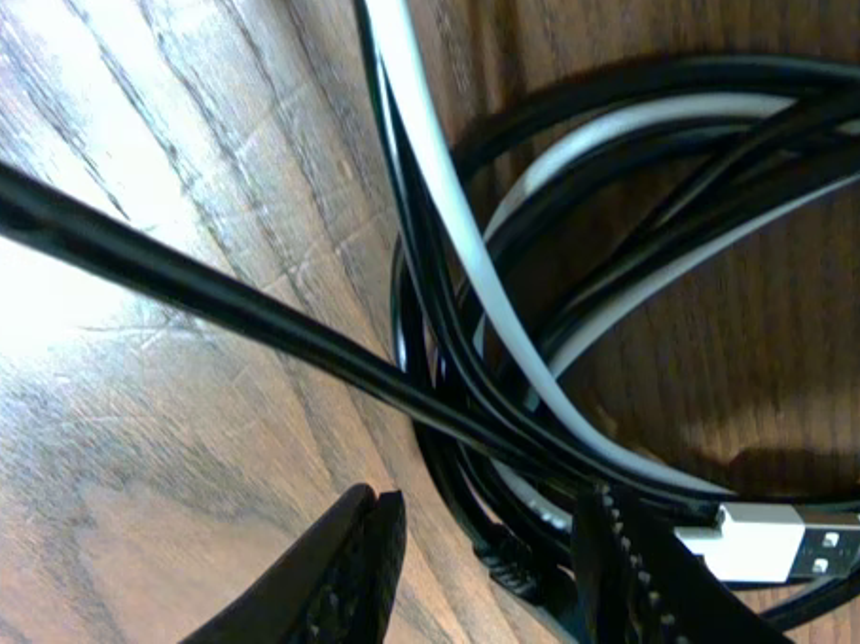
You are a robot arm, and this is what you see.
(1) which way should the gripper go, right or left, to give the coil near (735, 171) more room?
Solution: Left
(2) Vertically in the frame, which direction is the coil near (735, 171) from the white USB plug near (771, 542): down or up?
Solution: Up
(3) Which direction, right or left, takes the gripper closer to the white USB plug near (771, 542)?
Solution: Right
